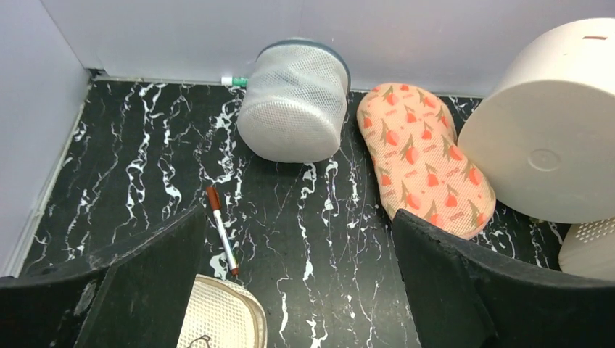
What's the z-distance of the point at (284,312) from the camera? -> about 416 mm
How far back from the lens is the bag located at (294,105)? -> about 403 mm
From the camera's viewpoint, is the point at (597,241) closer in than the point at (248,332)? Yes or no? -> no
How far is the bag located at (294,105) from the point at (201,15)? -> about 260 mm
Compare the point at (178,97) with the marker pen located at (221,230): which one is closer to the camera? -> the marker pen located at (221,230)
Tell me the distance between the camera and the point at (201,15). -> about 516 mm
